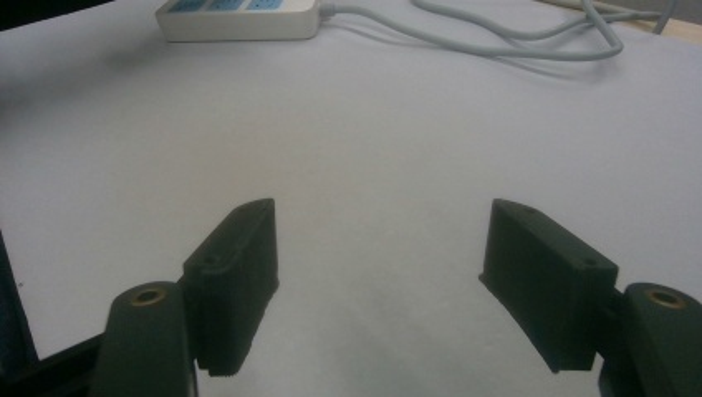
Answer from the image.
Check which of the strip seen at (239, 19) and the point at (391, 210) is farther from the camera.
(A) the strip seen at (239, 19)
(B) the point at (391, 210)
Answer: (A)
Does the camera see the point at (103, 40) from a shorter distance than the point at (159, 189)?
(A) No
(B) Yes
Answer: (A)
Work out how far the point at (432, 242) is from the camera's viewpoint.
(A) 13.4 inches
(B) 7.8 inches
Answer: (B)
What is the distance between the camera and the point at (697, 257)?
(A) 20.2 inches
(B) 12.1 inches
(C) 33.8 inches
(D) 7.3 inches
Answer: (D)
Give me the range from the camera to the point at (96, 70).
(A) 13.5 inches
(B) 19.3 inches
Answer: (A)
